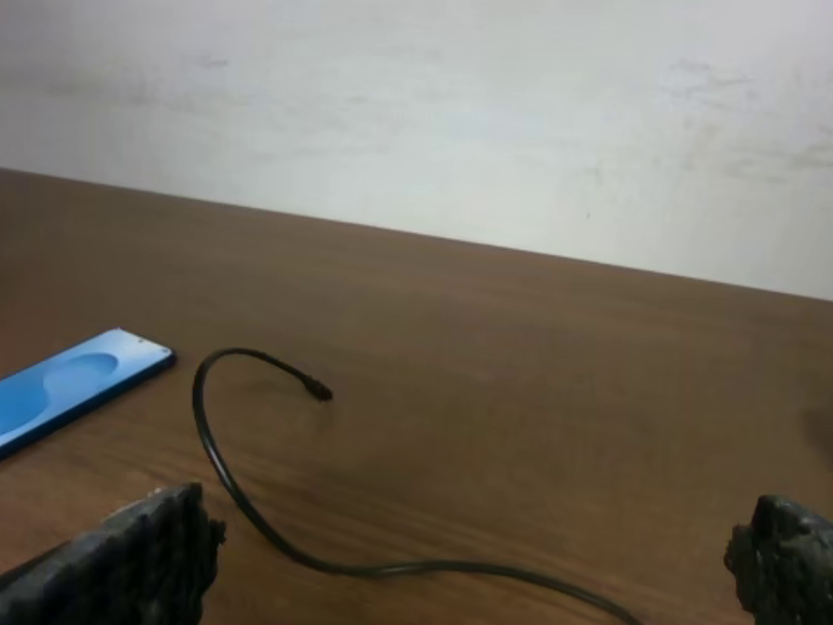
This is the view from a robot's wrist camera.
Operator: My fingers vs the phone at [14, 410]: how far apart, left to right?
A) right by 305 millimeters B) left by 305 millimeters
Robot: B
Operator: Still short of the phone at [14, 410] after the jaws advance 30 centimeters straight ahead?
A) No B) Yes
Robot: A
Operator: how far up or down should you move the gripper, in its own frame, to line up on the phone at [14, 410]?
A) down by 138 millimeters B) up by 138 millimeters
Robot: A
